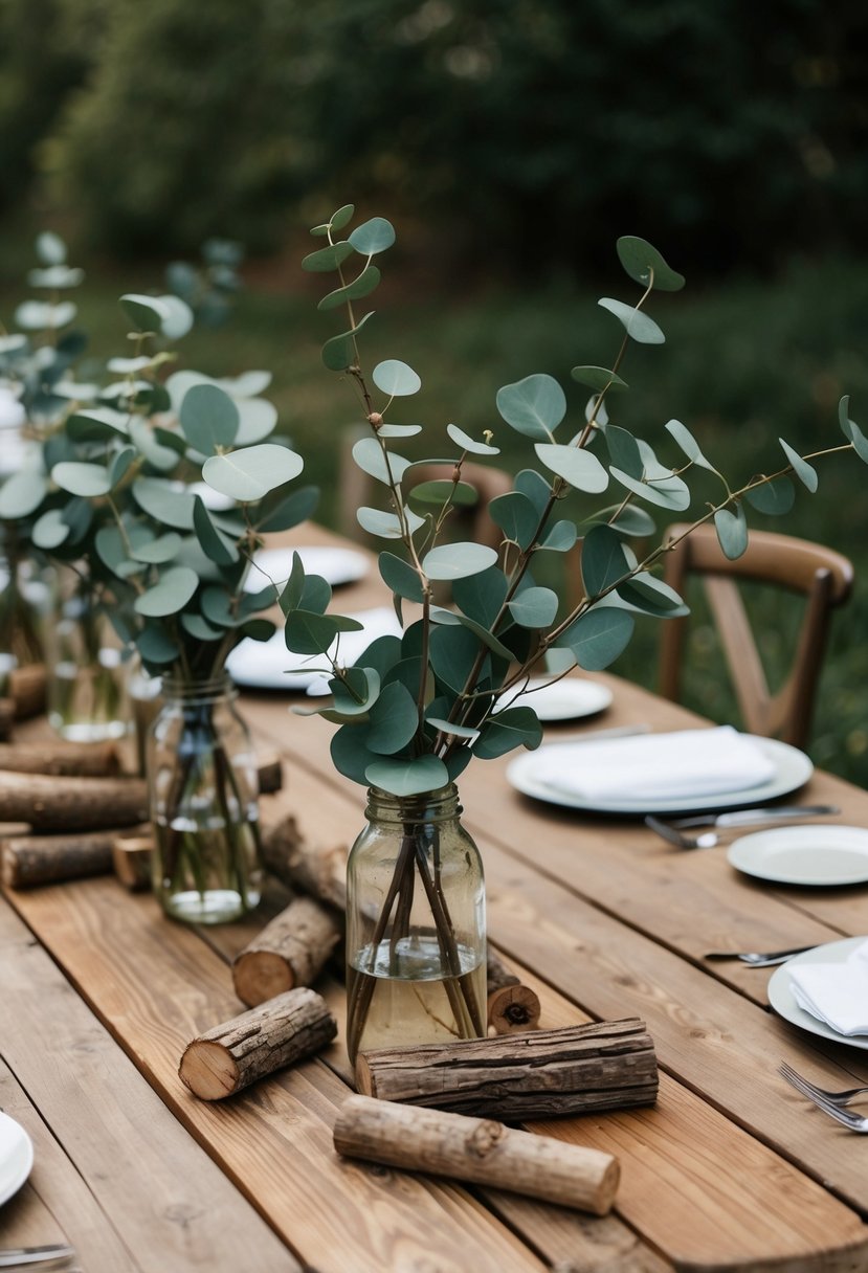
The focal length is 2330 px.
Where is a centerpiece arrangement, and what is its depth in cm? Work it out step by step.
Location: (485, 625)
Endpoints: (364, 1045), (625, 237)
Size in pixels = sqrt((625 - 364)**2 + (1045 - 237)**2) = 849 px
True size ~ 55.3 cm
Distance from the camera = focal length * true size / size in pixels = 2330 * 55.3 / 849 = 151.8 cm
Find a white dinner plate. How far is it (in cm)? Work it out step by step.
Location: (695, 803)
Endpoints: (517, 788), (809, 776)
Size in pixels = sqrt((809 - 517)**2 + (788 - 776)**2) = 292 px
True size ~ 25.1 cm
Distance from the camera = focal length * true size / size in pixels = 2330 * 25.1 / 292 = 200.3 cm
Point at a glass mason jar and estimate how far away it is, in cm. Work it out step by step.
Location: (415, 924)
Endpoints: (413, 1042), (415, 797)
Size in pixels = sqrt((415 - 413)**2 + (1042 - 797)**2) = 245 px
True size ~ 16.0 cm
Distance from the camera = focal length * true size / size in pixels = 2330 * 16.0 / 245 = 152.2 cm
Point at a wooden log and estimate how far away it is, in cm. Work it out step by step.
Location: (520, 1073)
Endpoints: (358, 1078), (655, 1066)
Size in pixels = sqrt((655 - 358)**2 + (1078 - 1066)**2) = 297 px
True size ~ 18.9 cm
Distance from the camera = focal length * true size / size in pixels = 2330 * 18.9 / 297 = 148.3 cm
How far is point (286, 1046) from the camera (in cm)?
155.2
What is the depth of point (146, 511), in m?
1.787
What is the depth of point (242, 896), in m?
1.813
